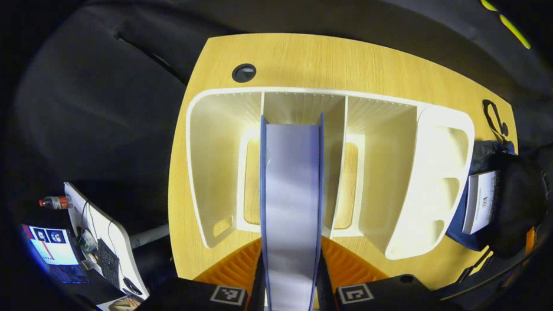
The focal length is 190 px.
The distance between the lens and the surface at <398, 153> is 7.4 in.
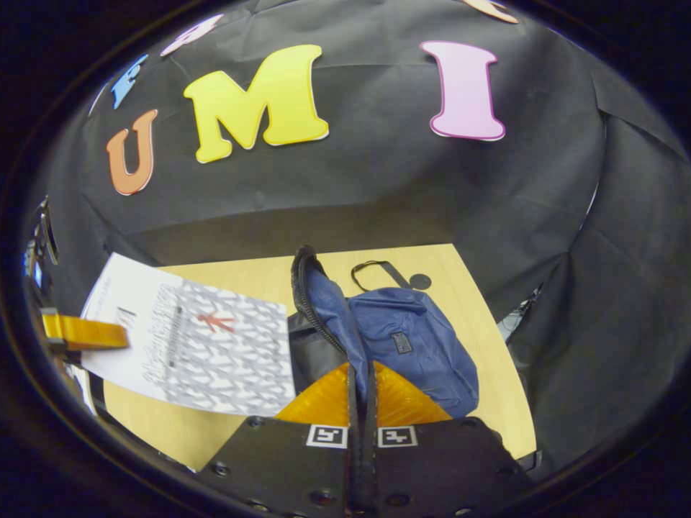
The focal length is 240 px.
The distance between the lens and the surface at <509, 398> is 11.7 in.
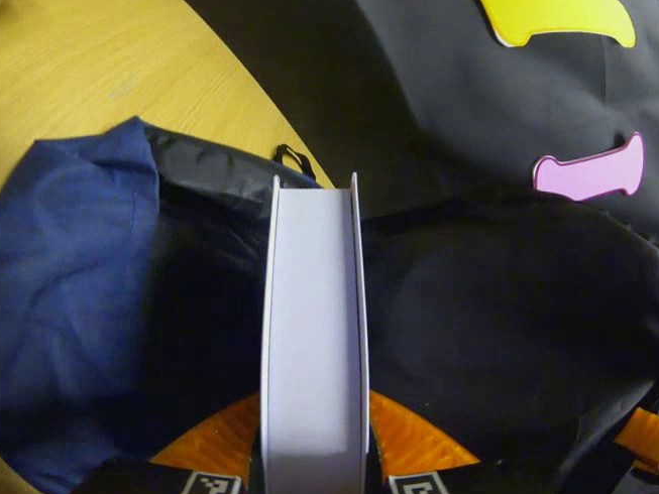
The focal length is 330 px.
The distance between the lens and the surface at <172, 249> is 7.2 in.
